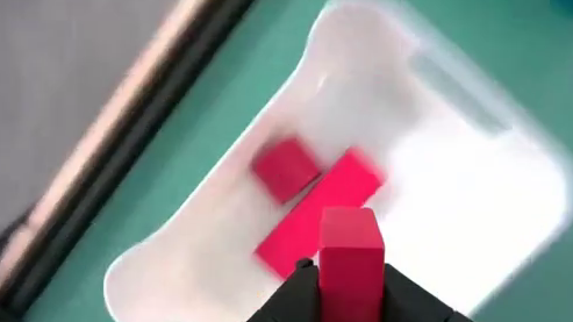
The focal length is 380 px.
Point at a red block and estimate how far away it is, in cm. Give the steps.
Pixel: (350, 181)
Opposite edges: (271, 267), (369, 162)
Apparent size = sqrt((369 - 271)**2 + (267 - 162)**2) = 144 px
Actual size ~ 8.4 cm
Depth = focal length * actual size / apparent size = 380 * 8.4 / 144 = 22.2 cm
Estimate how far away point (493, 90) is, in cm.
22.4
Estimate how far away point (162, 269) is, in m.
0.219
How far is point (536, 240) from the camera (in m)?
0.227
